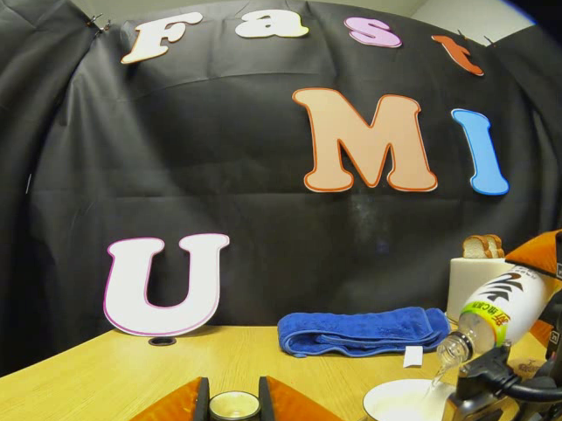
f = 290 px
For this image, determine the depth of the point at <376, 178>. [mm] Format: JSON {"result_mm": 635}
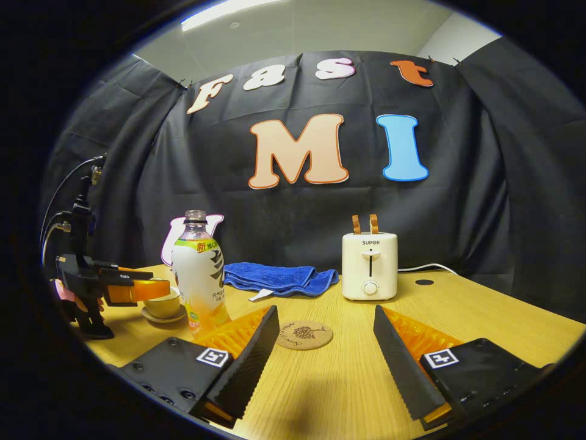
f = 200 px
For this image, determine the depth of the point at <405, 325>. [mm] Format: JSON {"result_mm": 94}
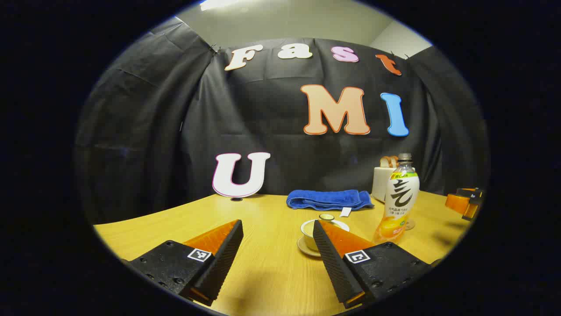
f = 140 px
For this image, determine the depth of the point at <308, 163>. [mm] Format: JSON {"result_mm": 669}
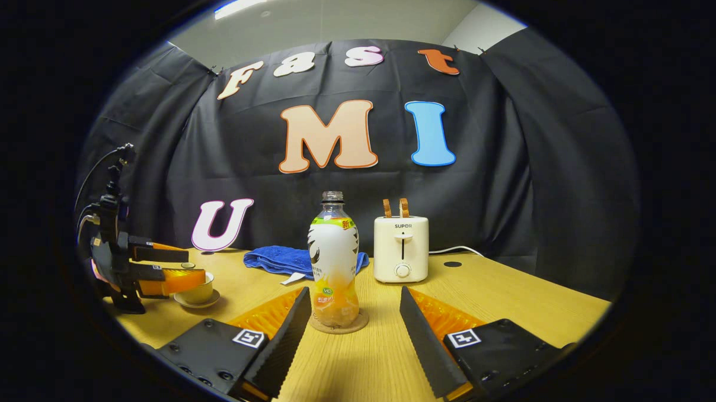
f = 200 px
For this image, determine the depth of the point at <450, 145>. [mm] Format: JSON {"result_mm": 632}
